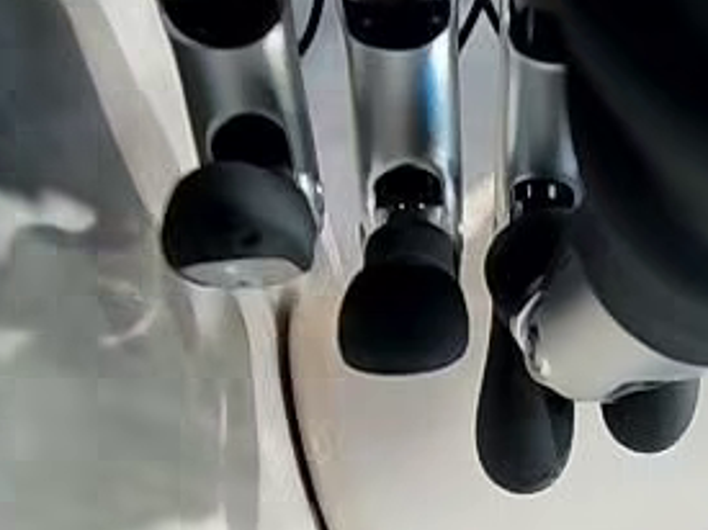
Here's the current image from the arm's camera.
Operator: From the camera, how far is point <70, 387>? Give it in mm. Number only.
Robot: 99
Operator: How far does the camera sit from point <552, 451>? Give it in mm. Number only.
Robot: 131
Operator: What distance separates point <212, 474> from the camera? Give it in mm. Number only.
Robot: 130
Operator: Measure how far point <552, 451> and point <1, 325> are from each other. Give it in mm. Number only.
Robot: 83
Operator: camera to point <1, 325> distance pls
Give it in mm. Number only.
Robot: 89
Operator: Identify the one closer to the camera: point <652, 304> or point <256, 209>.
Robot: point <652, 304>
